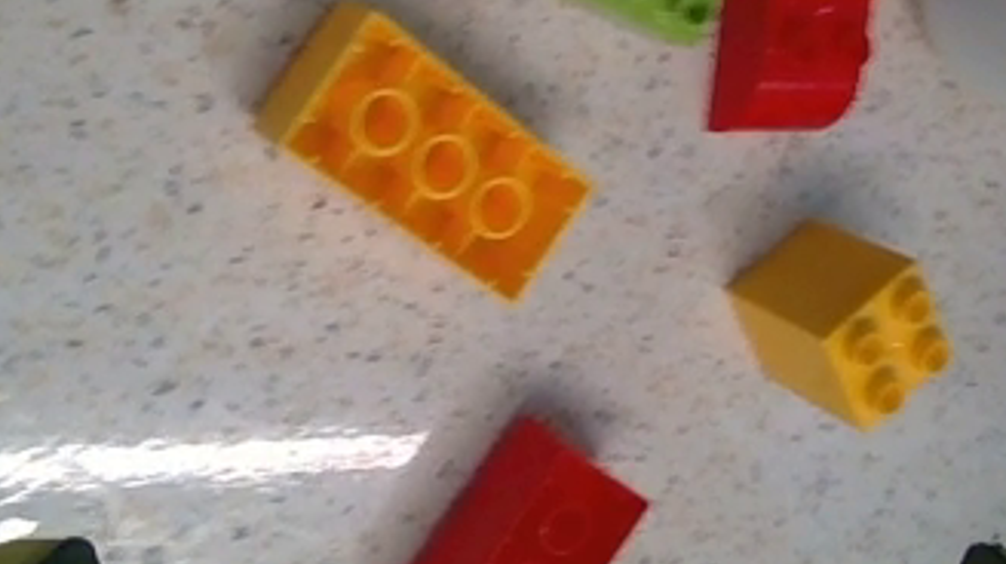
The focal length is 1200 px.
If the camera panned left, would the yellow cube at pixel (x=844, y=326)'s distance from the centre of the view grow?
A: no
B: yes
B
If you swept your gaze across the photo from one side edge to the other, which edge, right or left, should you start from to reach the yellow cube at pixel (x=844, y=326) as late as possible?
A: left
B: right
A
